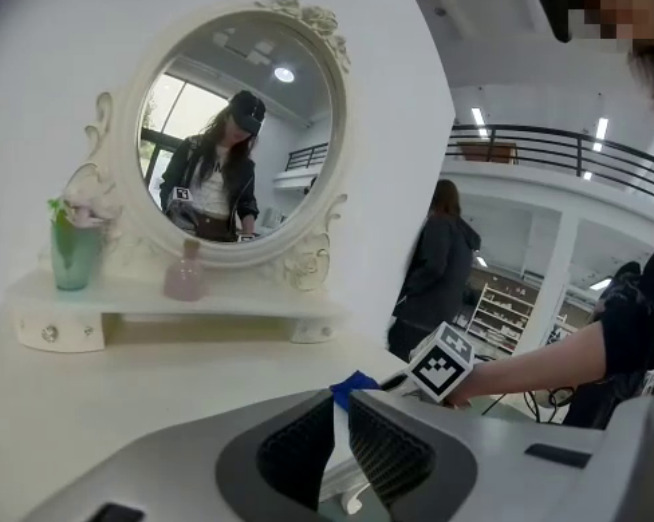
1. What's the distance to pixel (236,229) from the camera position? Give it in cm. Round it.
about 46 cm
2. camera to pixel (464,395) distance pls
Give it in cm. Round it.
about 21 cm
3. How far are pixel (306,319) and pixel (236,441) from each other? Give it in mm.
about 434 mm
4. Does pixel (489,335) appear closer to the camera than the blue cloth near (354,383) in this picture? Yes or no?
no
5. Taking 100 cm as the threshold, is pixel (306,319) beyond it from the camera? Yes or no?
no
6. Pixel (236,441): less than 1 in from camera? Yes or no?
no
